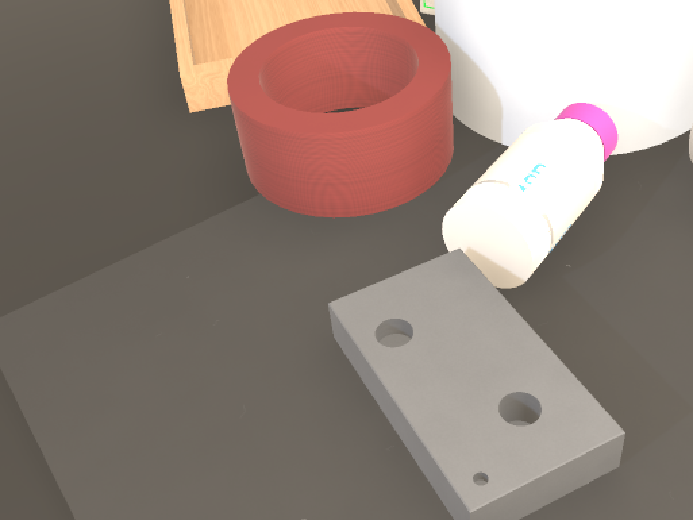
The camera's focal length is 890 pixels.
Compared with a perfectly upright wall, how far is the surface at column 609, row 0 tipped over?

0°

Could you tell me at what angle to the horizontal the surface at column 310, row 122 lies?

0°

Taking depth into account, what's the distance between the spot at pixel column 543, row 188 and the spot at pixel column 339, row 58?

155 millimeters

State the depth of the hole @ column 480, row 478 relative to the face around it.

5 millimeters

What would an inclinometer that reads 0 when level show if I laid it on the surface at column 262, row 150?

90°

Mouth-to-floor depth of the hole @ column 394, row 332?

9 millimeters

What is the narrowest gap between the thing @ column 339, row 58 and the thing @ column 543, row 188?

35 millimeters

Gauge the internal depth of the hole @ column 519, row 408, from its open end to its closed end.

17 millimeters

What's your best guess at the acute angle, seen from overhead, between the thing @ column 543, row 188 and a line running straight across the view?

53°

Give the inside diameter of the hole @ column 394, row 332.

15 millimeters

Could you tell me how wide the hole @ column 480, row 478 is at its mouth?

5 millimeters

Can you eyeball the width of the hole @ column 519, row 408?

15 millimeters

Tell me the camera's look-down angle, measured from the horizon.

43°

